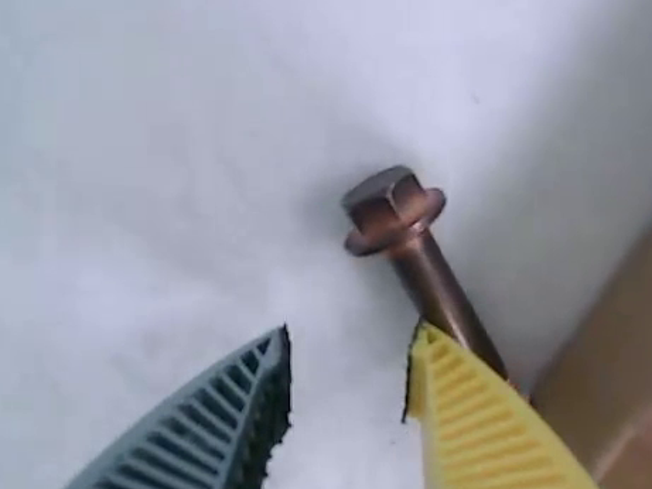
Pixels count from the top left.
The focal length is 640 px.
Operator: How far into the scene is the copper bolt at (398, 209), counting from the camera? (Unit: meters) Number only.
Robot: 0.137
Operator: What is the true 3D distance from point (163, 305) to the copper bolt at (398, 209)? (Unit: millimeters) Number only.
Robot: 62
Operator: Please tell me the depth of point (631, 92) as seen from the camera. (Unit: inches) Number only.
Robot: 5.8
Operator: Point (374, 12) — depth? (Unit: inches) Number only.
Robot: 5.6
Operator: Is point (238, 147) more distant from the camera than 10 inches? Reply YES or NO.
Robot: NO.
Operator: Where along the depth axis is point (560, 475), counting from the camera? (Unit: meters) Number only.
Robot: 0.088
